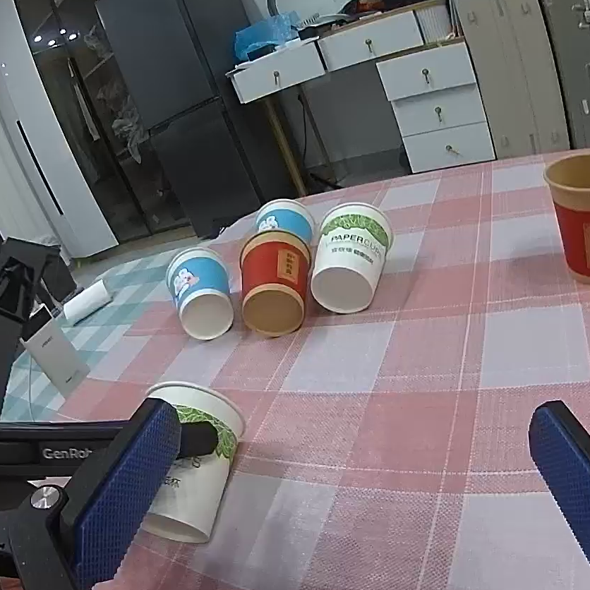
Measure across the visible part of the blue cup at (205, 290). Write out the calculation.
Real size ≈ 6.2 cm
Opposite edges: (173, 303), (229, 282)
Apparent size = √((229 − 173)² + (303 − 282)²) = 60 px
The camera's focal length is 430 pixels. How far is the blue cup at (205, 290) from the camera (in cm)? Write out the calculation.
Distance from the camera = focal length × real size ÷ apparent size = 430 × 6.2 ÷ 60 = 44.4 cm
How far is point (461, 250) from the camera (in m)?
0.418
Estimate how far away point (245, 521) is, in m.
0.233
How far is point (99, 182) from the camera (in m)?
2.586
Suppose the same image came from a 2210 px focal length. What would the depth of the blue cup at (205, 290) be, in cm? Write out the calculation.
Distance from the camera = focal length × real size ÷ apparent size = 2210 × 6.2 ÷ 60 = 228.4 cm
